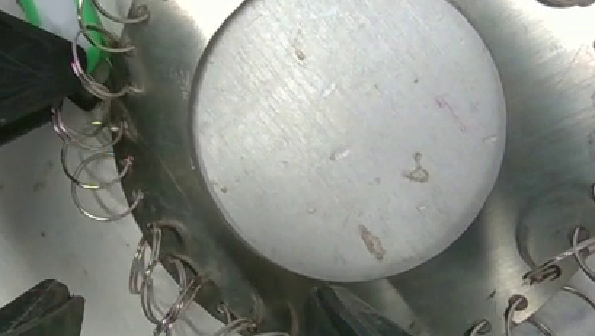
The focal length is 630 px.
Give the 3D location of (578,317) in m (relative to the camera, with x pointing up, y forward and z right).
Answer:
(-0.039, 0.171, 0.071)

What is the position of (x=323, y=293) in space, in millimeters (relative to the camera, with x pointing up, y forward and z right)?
(-26, 133, 5)

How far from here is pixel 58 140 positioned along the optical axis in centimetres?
20.6

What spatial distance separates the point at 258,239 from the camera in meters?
0.19

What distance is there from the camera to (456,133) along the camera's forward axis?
0.17 metres

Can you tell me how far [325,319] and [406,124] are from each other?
0.07m

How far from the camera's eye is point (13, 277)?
0.733 ft

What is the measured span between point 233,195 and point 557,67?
0.300 feet

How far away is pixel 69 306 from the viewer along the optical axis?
0.13 meters

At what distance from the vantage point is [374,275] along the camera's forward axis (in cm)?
18.4

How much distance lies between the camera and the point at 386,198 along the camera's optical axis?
179mm

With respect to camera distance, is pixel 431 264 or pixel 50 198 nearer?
pixel 431 264

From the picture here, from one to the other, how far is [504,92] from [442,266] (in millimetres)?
48

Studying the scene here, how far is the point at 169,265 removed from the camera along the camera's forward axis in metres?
0.20

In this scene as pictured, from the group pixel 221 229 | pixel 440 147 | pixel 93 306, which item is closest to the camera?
pixel 440 147

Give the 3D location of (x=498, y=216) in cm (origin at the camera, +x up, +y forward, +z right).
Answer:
(-1.3, 17.1, 5.1)

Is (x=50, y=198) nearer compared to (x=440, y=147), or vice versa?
(x=440, y=147)

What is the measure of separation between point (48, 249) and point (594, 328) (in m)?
0.17

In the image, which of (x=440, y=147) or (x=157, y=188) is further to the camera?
(x=157, y=188)

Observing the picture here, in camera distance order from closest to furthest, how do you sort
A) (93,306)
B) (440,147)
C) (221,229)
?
(440,147) < (221,229) < (93,306)

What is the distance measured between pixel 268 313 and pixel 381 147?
62mm

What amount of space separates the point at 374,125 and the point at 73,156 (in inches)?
3.95

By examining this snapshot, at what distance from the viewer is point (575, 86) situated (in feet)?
0.53
